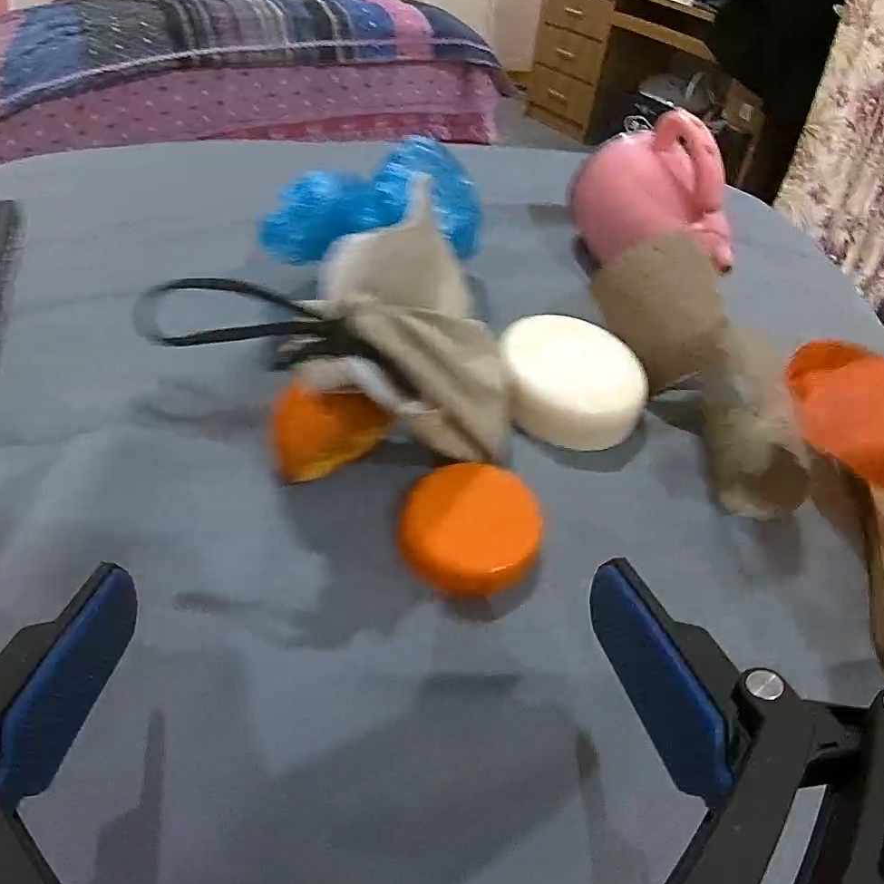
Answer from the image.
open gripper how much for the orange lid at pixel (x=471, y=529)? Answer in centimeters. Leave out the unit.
4.2
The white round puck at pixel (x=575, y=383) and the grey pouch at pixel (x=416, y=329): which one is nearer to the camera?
grey pouch
